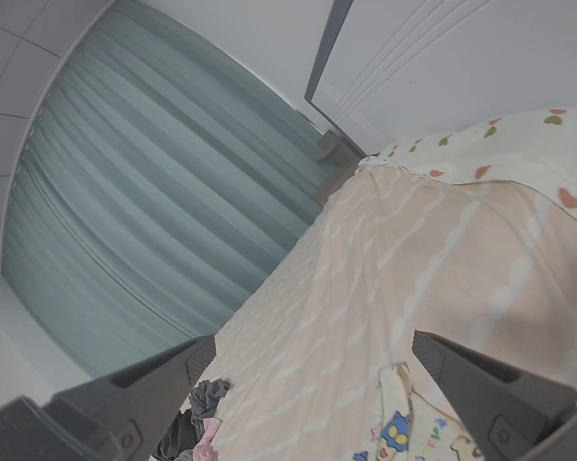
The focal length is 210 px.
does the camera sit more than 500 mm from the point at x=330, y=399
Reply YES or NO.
NO
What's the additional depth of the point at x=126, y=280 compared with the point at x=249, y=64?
approx. 305 mm
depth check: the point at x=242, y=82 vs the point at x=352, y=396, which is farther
the point at x=242, y=82
